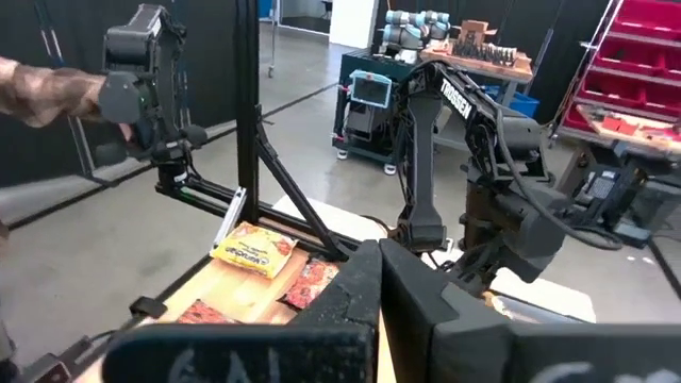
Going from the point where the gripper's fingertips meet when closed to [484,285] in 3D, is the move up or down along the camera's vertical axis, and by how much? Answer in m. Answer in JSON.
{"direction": "down", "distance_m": 0.103}

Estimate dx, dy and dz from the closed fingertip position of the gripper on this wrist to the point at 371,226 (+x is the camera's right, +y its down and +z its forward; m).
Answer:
(0.064, 0.061, 0.739)

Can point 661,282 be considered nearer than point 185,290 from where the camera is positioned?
No

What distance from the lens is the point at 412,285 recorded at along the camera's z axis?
7.2cm

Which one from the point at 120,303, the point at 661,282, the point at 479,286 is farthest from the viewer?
the point at 661,282

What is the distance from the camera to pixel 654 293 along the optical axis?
2.037 m

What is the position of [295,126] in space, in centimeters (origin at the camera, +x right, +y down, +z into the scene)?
(-47.0, -68.5, 347.1)

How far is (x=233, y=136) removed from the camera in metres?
3.071

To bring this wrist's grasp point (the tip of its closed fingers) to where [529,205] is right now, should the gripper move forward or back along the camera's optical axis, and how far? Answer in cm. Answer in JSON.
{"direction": "forward", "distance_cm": 25.5}

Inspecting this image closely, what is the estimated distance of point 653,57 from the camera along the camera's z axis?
10.722ft

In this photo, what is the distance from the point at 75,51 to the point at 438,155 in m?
2.862

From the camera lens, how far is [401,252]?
0.092 metres

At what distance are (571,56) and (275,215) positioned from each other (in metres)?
4.130

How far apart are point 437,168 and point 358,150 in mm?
740

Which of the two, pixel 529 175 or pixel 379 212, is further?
pixel 379 212

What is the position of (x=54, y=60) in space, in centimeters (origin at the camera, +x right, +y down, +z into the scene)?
(-159.2, -74.2, 187.9)

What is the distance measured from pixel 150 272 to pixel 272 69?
152.55 inches

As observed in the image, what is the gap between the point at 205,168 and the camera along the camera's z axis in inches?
100.46

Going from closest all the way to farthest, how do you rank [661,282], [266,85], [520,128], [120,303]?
[520,128] → [120,303] → [661,282] → [266,85]

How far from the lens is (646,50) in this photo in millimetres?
3272

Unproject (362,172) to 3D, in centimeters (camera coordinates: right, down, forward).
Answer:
(16.9, -17.2, 281.9)

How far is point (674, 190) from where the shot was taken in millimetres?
2195

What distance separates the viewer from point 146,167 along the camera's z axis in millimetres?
2466

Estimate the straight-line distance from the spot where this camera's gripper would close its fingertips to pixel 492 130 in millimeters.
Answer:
347

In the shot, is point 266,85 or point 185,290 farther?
point 266,85

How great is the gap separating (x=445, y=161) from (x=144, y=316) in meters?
2.994

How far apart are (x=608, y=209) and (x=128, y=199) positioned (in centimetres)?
330.0
